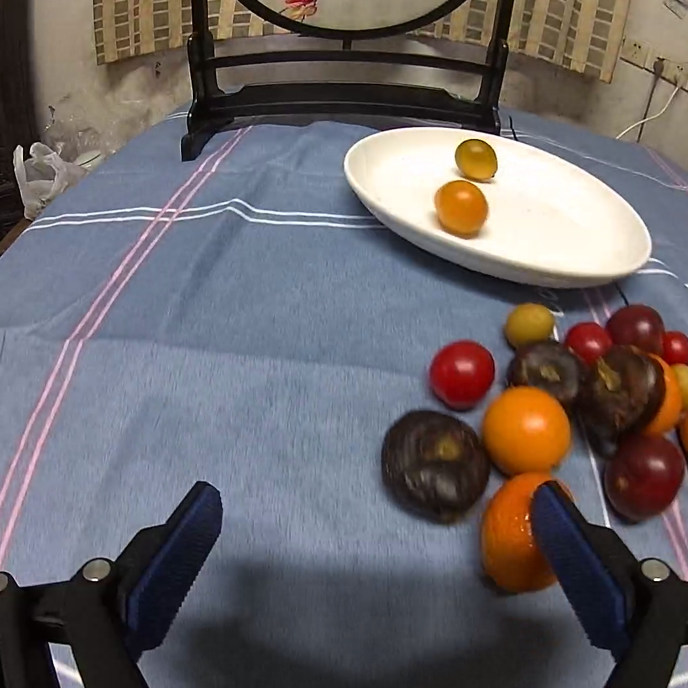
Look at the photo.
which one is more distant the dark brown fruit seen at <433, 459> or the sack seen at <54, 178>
the sack

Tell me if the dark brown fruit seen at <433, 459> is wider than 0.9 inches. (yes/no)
yes

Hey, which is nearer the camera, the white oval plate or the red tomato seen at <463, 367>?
the red tomato

